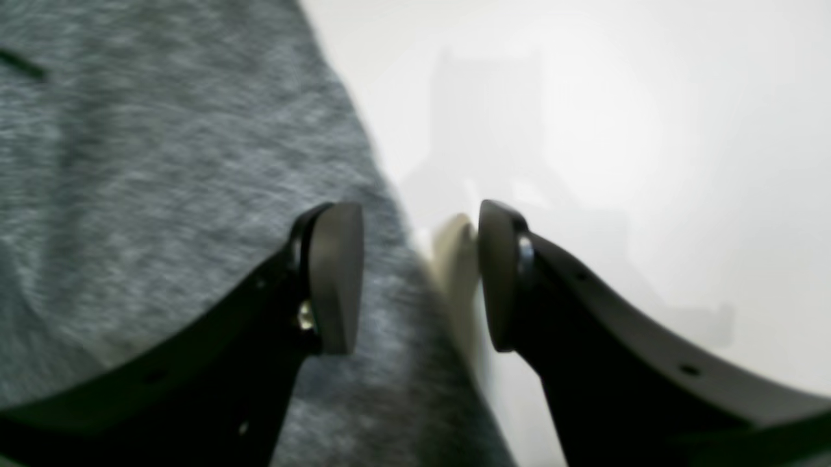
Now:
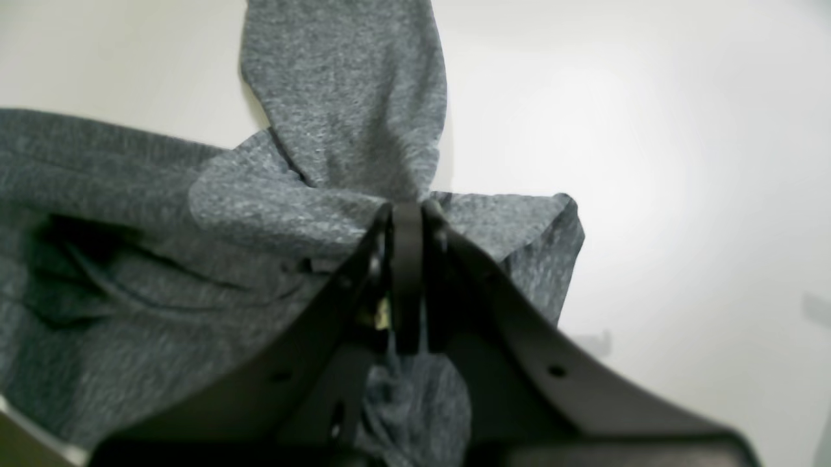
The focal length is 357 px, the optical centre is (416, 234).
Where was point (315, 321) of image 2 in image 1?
on the gripper
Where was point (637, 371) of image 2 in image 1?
out of view
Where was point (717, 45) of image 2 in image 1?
out of view
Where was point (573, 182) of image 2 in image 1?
out of view
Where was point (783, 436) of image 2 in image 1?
out of view
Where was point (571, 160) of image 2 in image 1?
out of view
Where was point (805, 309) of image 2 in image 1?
out of view
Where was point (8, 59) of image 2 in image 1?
out of view
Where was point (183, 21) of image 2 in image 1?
out of view
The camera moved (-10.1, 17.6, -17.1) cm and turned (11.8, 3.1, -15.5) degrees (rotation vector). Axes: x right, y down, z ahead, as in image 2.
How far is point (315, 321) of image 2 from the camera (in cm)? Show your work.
Match in image 1: it moves with the camera, so can't triangulate
Depth by eye: about 7.0 cm
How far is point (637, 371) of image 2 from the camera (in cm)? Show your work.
Match in image 1: out of view, so can't triangulate
Depth by eye: about 24.7 cm
